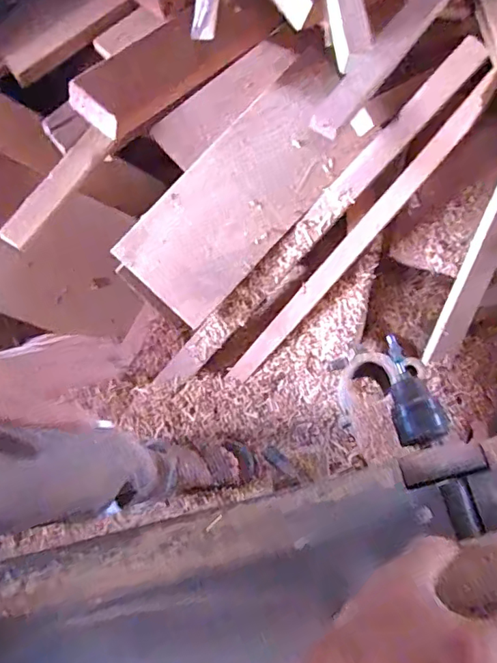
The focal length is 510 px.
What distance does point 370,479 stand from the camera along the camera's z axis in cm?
46.5

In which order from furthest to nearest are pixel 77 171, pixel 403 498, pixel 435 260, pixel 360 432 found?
1. pixel 435 260
2. pixel 77 171
3. pixel 360 432
4. pixel 403 498

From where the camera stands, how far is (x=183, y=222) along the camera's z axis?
3.135ft

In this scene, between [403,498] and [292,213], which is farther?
[292,213]

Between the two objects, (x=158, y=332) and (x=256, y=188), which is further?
(x=158, y=332)

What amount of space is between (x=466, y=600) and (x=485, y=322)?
914 millimetres

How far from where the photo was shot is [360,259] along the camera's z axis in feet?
3.294

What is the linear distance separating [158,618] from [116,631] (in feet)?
0.118

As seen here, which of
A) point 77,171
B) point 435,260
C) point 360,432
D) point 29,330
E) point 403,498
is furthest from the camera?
point 29,330

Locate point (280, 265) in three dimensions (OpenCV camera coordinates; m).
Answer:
(0.065, -0.129, 1.005)

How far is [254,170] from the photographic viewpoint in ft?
3.183

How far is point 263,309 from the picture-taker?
1.123 metres

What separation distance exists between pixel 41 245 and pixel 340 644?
3.376 feet

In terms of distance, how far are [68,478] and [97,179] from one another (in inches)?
27.45

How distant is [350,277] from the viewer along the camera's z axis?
101.0 cm

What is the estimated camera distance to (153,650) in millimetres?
437

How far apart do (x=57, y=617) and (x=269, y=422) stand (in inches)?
25.14

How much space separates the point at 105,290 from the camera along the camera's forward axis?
1.159 metres

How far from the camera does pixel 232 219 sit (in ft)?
3.183

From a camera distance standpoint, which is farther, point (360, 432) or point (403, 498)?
point (360, 432)

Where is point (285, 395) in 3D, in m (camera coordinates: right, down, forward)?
(0.077, 0.131, 1.041)

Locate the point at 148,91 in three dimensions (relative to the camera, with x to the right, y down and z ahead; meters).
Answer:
(-0.161, -0.390, 0.850)

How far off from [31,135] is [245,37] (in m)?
0.472
